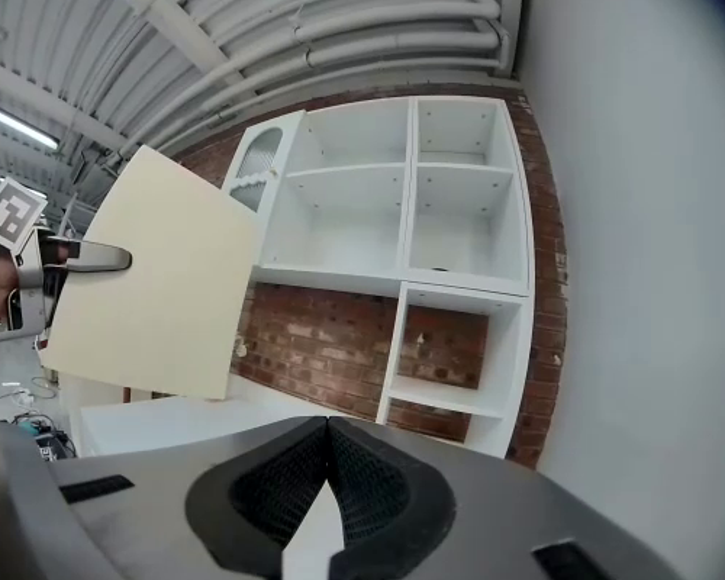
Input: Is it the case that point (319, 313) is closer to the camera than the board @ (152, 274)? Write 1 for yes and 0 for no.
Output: 0
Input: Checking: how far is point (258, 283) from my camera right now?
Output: around 96.1 cm
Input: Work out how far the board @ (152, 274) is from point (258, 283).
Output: around 78.9 cm
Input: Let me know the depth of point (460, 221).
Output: around 74.9 cm
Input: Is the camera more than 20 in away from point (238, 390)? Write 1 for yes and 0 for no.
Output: 1
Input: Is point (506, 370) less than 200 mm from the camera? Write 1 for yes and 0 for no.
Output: 0
